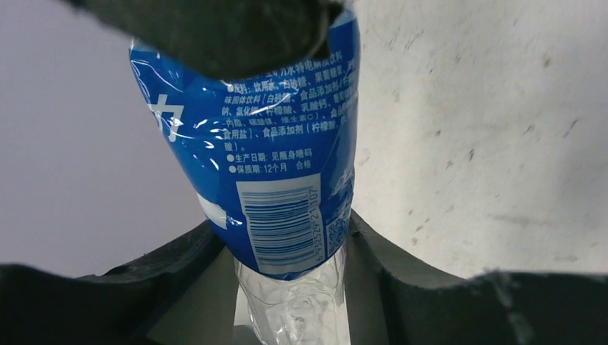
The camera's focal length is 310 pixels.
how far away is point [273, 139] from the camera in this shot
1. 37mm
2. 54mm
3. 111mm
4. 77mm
4.
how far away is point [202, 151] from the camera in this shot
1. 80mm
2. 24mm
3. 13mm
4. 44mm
1.
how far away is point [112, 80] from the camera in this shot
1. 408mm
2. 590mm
2.
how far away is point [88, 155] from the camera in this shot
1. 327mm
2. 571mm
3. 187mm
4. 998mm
2.
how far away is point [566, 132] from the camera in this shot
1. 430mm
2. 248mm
2.
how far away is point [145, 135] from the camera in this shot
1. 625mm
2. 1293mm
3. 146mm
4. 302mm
1.
